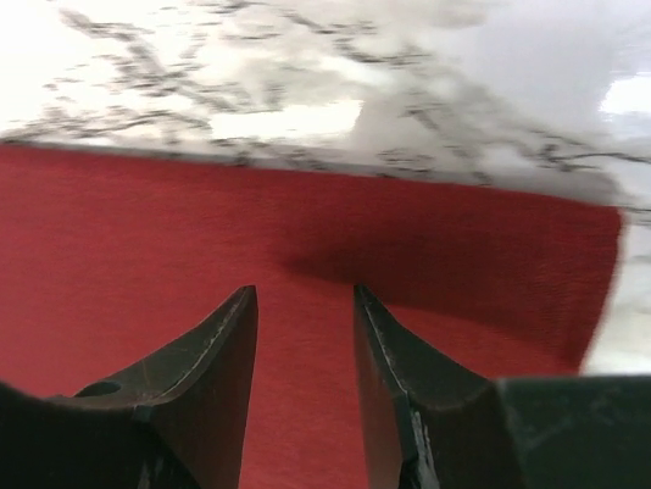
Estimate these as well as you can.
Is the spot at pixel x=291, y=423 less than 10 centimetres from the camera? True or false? False
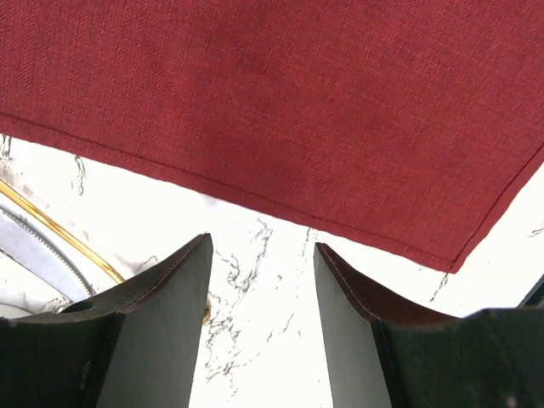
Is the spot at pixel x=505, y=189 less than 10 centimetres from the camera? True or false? False
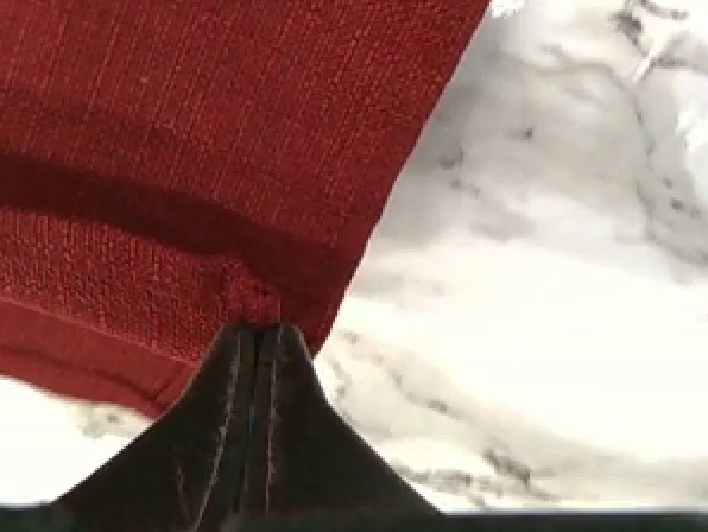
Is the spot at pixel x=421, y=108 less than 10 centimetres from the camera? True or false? False
